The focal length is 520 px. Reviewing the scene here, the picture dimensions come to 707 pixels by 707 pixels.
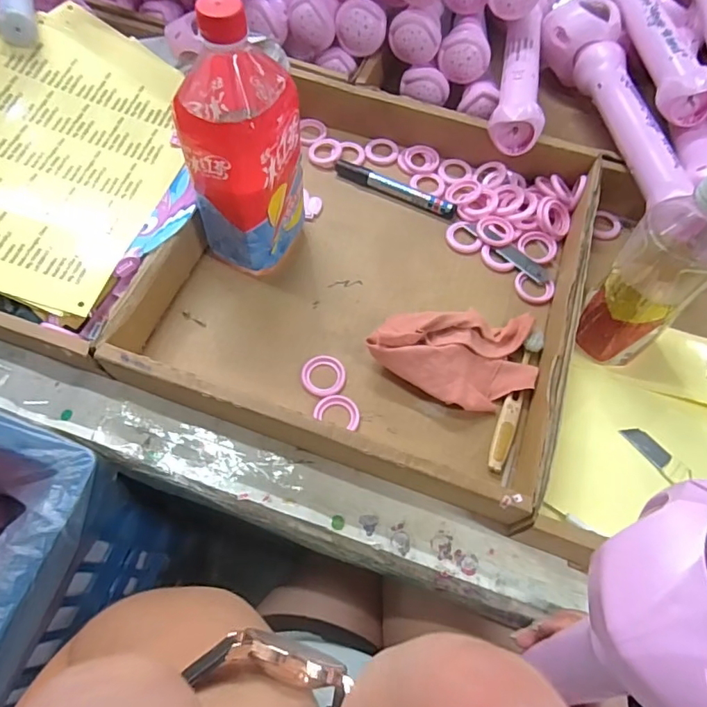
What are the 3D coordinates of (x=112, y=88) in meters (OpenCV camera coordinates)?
(-0.248, -0.273, 0.532)

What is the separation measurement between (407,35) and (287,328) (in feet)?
1.110

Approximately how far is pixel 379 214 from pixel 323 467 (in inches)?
10.39

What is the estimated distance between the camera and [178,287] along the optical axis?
1.578 feet

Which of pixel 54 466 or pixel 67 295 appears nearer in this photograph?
pixel 54 466

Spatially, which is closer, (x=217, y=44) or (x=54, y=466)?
(x=217, y=44)

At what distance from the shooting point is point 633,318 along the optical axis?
0.400 meters

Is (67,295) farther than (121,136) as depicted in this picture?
No

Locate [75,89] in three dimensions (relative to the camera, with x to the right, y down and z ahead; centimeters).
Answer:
(-28.0, -26.6, 52.1)

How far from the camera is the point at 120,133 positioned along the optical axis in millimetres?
515

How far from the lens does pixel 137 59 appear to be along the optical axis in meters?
0.554

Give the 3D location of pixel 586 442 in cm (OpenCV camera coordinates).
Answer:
(19.7, 7.5, 43.6)

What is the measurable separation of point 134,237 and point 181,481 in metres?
0.222

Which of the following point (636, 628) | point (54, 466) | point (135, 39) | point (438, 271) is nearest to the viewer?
point (636, 628)

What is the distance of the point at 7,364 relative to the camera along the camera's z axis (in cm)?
44.4

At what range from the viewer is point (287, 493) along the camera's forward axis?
40.4cm

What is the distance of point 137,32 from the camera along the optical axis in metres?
0.571

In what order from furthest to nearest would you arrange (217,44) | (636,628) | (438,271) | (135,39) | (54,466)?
(135,39) → (438,271) → (54,466) → (217,44) → (636,628)

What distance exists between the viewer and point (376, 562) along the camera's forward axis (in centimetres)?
39.1

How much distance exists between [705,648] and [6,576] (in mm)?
399

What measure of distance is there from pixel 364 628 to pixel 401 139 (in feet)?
1.663

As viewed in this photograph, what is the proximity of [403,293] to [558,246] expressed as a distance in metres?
0.168

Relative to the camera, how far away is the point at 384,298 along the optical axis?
489mm
